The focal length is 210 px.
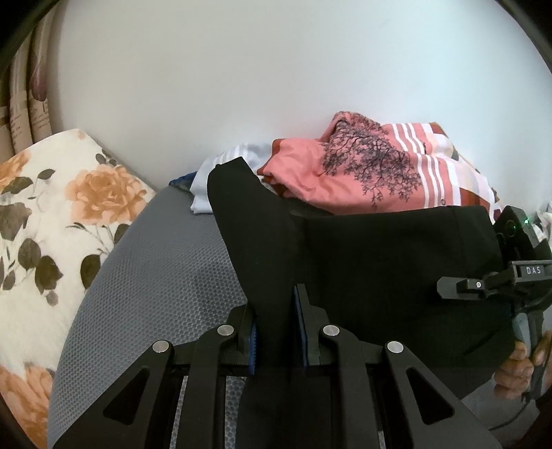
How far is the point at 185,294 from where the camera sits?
0.762 ft

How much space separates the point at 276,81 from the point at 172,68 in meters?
0.227

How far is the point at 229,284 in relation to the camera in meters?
0.250

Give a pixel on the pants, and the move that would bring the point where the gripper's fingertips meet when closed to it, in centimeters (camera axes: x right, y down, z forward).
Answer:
(379, 262), offset (8.9, -1.0, 3.7)

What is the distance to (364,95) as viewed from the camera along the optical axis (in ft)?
1.167

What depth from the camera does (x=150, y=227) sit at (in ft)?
1.024

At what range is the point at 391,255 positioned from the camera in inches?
6.71

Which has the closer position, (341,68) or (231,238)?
(231,238)

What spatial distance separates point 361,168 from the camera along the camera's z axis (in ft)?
1.062

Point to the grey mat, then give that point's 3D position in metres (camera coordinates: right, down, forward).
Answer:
(155, 258), at (-0.173, 0.035, 0.267)

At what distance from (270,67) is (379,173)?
11.49 inches

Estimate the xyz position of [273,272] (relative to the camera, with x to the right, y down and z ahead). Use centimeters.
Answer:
(-0.2, 1.9, 10.5)

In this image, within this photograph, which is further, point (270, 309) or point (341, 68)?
point (341, 68)

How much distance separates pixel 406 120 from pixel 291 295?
49.8cm

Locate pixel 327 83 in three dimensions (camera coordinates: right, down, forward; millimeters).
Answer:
(102, -305, 345)

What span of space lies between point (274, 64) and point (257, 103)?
0.305ft

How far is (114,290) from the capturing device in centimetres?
21.6

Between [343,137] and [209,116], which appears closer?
[343,137]

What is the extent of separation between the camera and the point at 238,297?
0.780 ft
